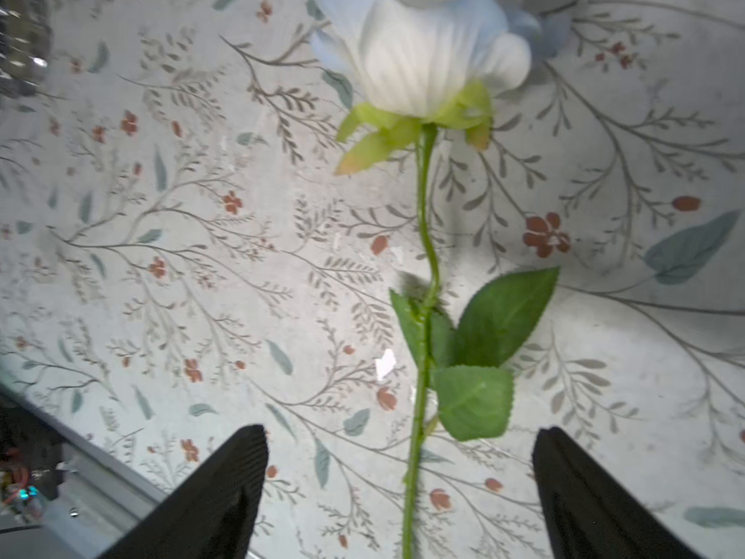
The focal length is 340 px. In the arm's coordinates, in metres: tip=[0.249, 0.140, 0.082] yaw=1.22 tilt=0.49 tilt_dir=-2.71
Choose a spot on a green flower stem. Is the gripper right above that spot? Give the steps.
Green flower stem: at (432, 290)
Going straight down, the gripper lands at: (455, 350)
Gap right in the image ≈ -0.012 m
Gap up in the image ≈ 0.025 m
Image right, in the arm's axes = (cos(yaw), sin(yaw)) = (cos(1.22), sin(1.22)) = (0.344, 0.939)
Image up, in the arm's axes = (-sin(yaw), cos(yaw)) = (-0.939, 0.344)
Move = gap right × image right + gap up × image up = -0.012 × (0.344, 0.939) + 0.025 × (-0.939, 0.344) = (-0.028, -0.003) m
Target = tip + move = (0.249, 0.140) + (-0.028, -0.003) = (0.221, 0.137) m
Distance to move = √((-0.028)² + (-0.003)²) = 0.028 m
Lined up (within 0.02 m)? 0.028 ≥ 0.02, so no
